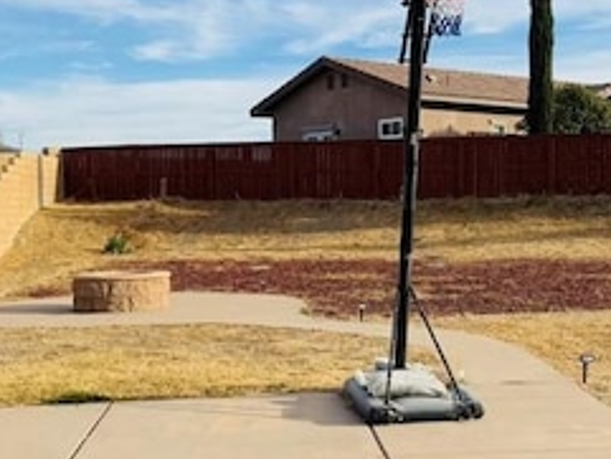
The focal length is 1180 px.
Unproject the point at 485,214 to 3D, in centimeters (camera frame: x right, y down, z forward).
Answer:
(483, -42, 3143)

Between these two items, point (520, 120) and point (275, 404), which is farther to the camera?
point (520, 120)

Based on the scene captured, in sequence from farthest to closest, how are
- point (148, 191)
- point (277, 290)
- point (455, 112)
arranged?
point (455, 112), point (148, 191), point (277, 290)

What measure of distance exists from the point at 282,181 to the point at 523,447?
91.6 feet

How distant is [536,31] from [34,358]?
27048 millimetres

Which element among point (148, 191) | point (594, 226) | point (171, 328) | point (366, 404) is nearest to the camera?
point (366, 404)

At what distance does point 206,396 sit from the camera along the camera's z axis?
899 centimetres

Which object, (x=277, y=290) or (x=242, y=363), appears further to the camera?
(x=277, y=290)

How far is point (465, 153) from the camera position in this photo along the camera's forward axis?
32.9 m

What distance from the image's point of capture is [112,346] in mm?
12358

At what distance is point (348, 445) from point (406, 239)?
6.32 feet

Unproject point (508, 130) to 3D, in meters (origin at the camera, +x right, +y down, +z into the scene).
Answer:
(8.21, -4.02, 47.43)

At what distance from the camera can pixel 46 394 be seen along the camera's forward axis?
30.6 ft

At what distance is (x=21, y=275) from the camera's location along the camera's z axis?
26.0 meters

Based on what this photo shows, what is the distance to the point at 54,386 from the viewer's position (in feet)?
31.7

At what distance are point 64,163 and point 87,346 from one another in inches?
950

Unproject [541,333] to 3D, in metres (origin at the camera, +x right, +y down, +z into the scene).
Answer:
(2.59, 1.14, 12.80)

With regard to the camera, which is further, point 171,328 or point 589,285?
point 589,285

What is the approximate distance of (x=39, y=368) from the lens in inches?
425

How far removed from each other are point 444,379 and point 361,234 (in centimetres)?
2117

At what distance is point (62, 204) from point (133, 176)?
7.24 feet

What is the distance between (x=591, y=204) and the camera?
3130 cm

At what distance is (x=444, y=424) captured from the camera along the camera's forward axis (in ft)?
25.4
